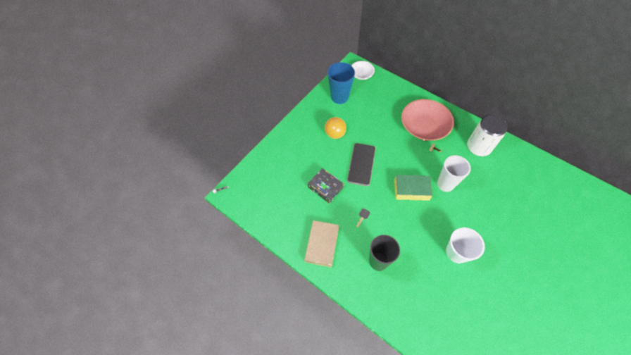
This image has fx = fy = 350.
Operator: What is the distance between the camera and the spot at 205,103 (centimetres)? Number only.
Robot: 198.9
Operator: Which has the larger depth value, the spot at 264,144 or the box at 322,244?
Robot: spot at 264,144
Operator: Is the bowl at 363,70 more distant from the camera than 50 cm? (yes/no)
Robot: Yes.
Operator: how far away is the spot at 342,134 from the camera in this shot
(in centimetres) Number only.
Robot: 107.6
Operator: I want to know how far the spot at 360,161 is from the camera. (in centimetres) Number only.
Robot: 105.1
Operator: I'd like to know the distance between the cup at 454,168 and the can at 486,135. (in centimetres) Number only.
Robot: 12.7
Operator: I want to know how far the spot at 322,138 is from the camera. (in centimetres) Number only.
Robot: 110.3
